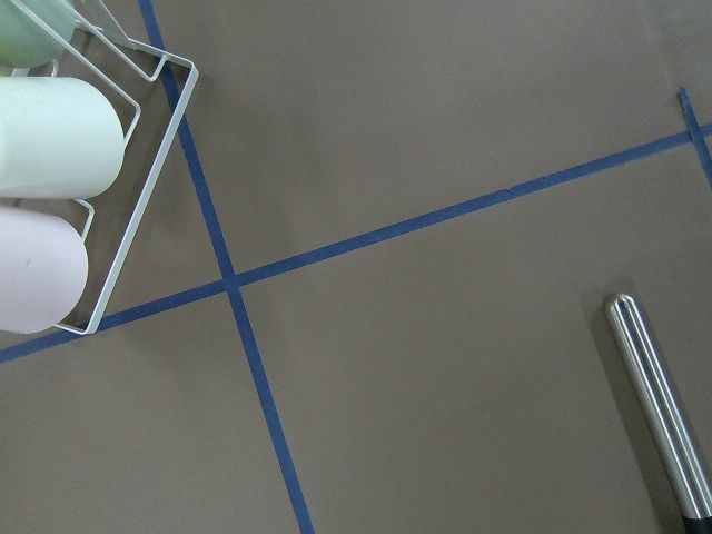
Input: Along the viewing direction, how far away is the spot at x=443, y=306?
[A] 23.9 inches
[B] 16.1 inches
[C] 53.0 inches
[D] 35.6 inches
Output: [B]
Input: Which of the spot at x=17, y=253 and the spot at x=179, y=326 is at the greater distance from the camera?
[A] the spot at x=17, y=253
[B] the spot at x=179, y=326
Output: [B]
Input: Does the spot at x=423, y=114 fall at a range of less than 8 inches from the camera?
[A] Yes
[B] No
Output: [B]
Input: So how far is the spot at x=228, y=255 from the spot at x=118, y=429?
[A] 9.5 inches
[B] 14.7 inches
[C] 22.9 inches
[D] 6.1 inches
Output: [D]
Input: Give the depth of the spot at x=200, y=191 relative to the camera.
[A] 16.1 inches
[B] 27.5 inches
Output: [A]
